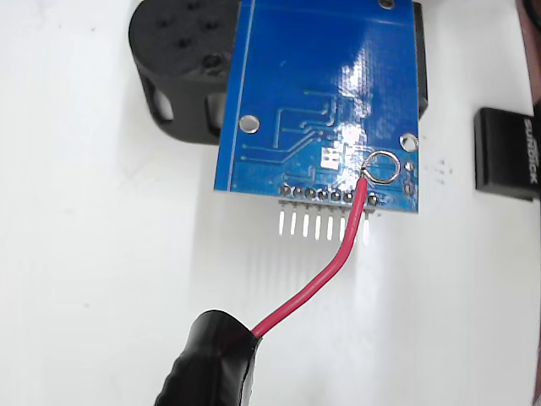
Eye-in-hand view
Question: Next: the spot at pixel column 221, row 95 or the spot at pixel column 394, row 235, which is closer to the camera?
Answer: the spot at pixel column 221, row 95

Question: Where along the depth axis is the spot at pixel column 393, row 181, counting from the camera? No need to be exact.
Answer: 24 centimeters

Question: Report the depth value at the spot at pixel column 111, row 330. No need to be exact.
Answer: 29 centimeters

Question: How far off is the spot at pixel column 202, row 30 from whoever took this picture? No need to be exact.
Answer: 27 centimeters

